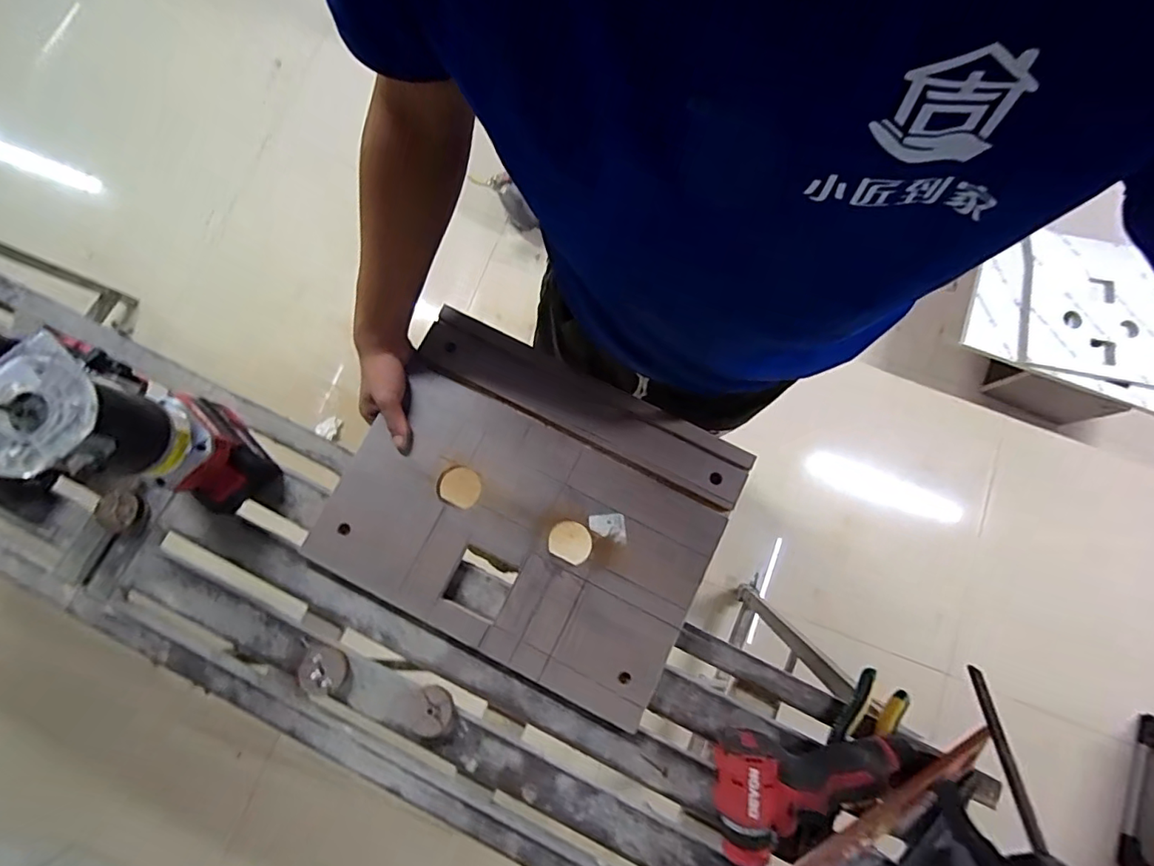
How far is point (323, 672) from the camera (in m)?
0.575
